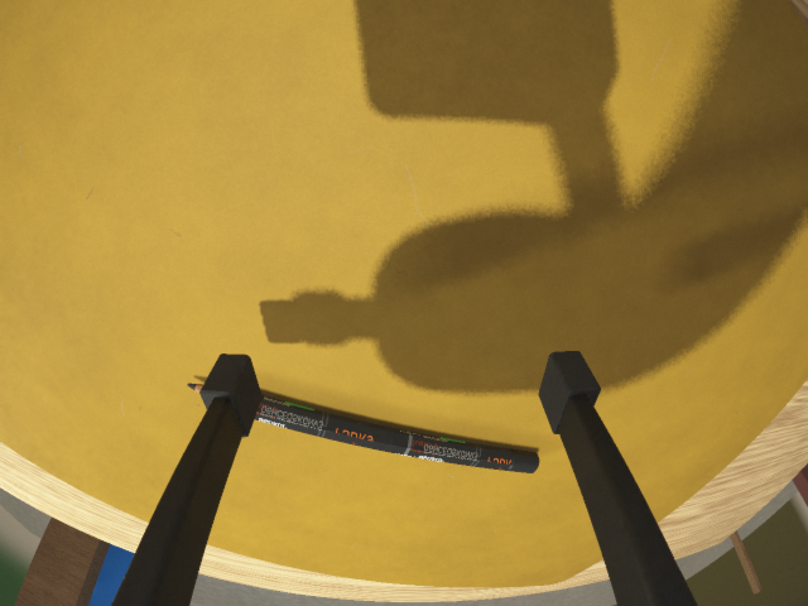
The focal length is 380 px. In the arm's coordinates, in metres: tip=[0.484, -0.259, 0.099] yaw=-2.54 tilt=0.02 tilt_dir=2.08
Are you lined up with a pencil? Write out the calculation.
Pencil: at (390, 437)
Where the gripper would land: (399, 321)
Gap right in the image ≈ -0.004 m
Gap up in the image ≈ -0.048 m
Image right, in the arm's axes = (cos(yaw), sin(yaw)) = (cos(-2.54), sin(-2.54)) = (-0.824, -0.566)
Image up, in the arm's axes = (-sin(yaw), cos(yaw)) = (0.566, -0.824)
Move = gap right × image right + gap up × image up = -0.004 × (-0.824, -0.566) + (-0.048) × (0.566, -0.824) = (-0.024, 0.042) m
Goal = tip + move = (0.484, -0.259) + (-0.024, 0.042) = (0.460, -0.217) m
Distance to move = √((-0.024)² + 0.042²) = 0.048 m
Lined up (within 0.02 m)? 0.048 ≥ 0.02, so no
